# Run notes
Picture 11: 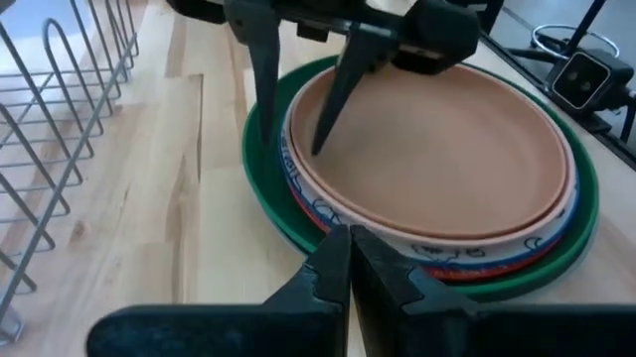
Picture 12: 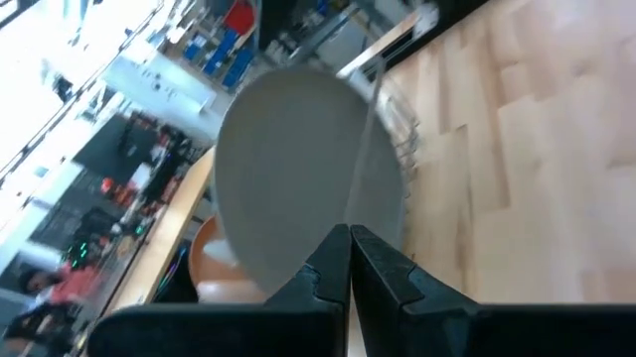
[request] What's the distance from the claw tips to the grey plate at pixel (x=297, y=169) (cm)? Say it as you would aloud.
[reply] twenty-four centimetres
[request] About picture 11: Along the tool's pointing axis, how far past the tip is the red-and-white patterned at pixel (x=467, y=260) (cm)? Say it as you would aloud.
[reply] five centimetres
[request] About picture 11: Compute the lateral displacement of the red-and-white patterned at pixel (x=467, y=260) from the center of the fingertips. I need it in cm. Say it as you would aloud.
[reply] right: seven centimetres
